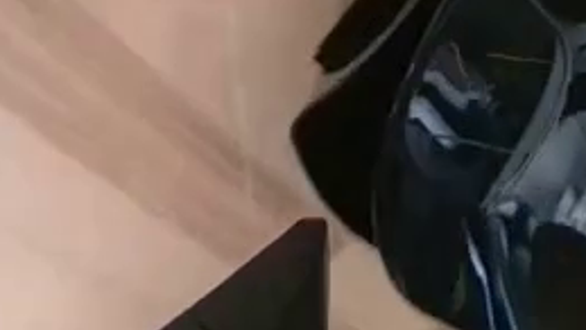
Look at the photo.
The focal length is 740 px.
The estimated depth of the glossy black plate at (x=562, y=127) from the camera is 14.8 cm.
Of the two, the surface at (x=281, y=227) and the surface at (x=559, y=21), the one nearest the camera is the surface at (x=559, y=21).
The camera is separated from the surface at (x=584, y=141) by 15.2 cm.
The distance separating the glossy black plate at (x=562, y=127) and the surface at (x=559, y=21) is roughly 2.4 cm.
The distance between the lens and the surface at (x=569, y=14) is 13.7 cm.
